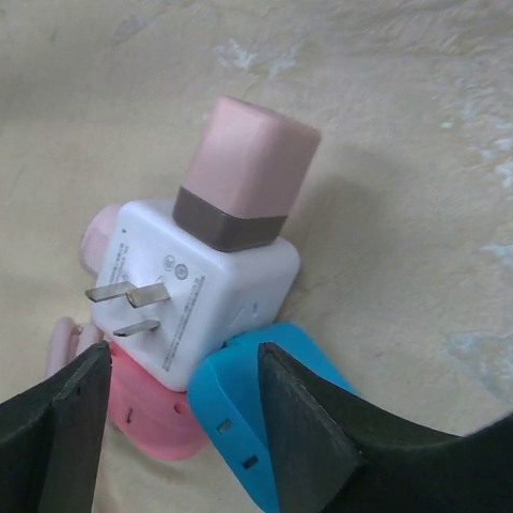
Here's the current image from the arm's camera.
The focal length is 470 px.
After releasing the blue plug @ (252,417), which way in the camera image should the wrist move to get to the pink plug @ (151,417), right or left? left
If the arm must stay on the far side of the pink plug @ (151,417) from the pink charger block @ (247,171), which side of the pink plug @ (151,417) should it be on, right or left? left
